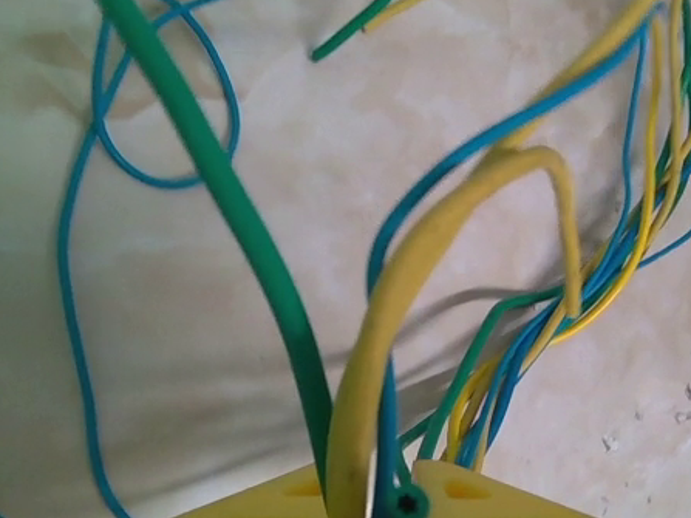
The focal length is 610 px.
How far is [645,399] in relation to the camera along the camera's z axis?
0.657 ft

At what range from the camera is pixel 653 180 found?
0.656ft

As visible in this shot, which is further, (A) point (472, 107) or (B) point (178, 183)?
(A) point (472, 107)

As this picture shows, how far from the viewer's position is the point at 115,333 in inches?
5.08

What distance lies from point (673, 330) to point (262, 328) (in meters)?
0.152

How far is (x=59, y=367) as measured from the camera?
0.406 feet

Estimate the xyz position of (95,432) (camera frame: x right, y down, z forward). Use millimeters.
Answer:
(-51, 35, 126)

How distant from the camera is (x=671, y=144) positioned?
0.206 metres

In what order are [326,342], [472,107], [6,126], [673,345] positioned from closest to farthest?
[6,126] < [326,342] < [472,107] < [673,345]

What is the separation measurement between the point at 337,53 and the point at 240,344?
0.257 ft

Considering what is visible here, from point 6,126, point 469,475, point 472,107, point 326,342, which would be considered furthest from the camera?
point 472,107

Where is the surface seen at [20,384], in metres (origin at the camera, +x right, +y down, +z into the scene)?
(-0.063, 0.024, 0.121)

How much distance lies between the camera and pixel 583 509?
0.601ft

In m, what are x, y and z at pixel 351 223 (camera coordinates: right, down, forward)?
(0.002, -0.009, 0.156)

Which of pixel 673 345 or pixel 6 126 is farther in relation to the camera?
pixel 673 345

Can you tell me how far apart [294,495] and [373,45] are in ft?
0.407

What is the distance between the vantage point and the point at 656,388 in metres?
0.203

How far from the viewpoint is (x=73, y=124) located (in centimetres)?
12.9

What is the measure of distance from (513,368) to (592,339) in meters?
0.041

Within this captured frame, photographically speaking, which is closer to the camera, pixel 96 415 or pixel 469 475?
pixel 469 475

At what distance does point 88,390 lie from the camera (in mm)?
126

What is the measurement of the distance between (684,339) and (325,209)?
147 mm
